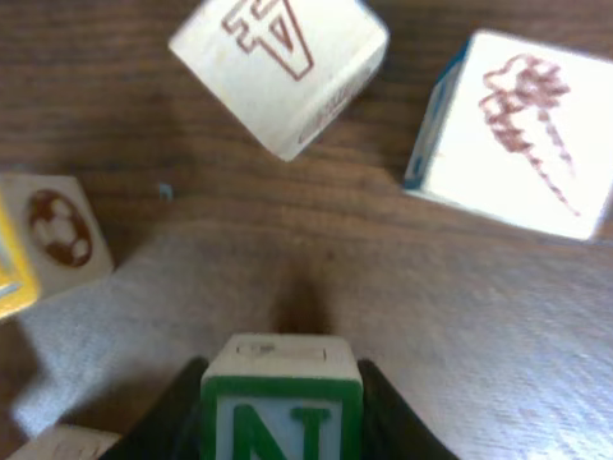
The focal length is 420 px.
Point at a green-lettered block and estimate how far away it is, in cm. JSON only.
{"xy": [280, 387], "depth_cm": 7.2}
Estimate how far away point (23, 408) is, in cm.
12.8
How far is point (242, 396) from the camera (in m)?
0.072
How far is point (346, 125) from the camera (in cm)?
10.7
